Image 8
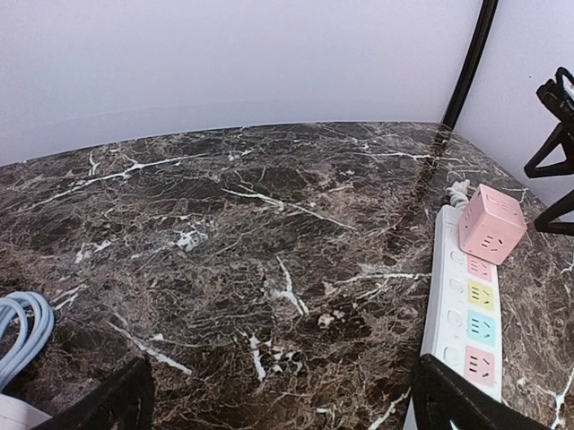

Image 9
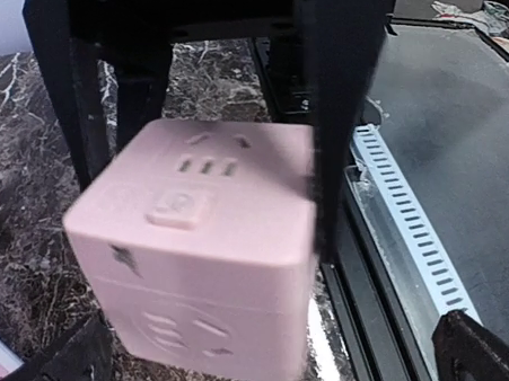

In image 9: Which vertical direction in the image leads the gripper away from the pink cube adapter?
Down.

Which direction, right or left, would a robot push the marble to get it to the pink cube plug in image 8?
Right.

